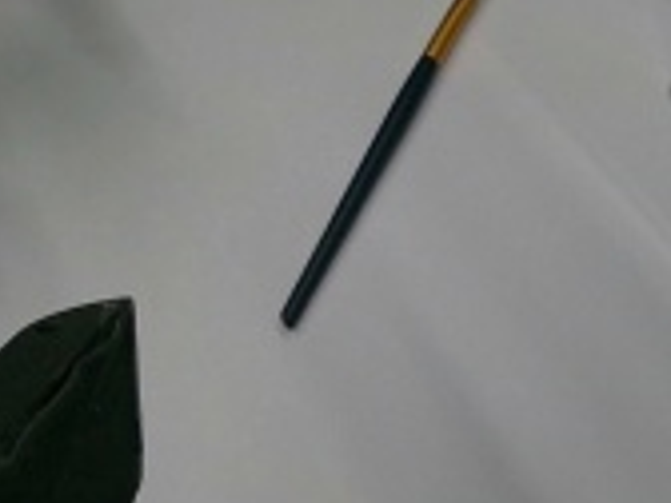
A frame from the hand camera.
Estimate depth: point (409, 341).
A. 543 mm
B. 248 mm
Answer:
B
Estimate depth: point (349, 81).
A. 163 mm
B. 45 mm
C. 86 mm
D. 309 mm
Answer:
D
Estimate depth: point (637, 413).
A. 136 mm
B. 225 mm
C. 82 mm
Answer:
B
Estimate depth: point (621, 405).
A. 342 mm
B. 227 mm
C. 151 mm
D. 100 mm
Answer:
B
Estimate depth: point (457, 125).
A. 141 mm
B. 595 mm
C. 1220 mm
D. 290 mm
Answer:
D
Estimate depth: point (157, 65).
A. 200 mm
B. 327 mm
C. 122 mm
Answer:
B
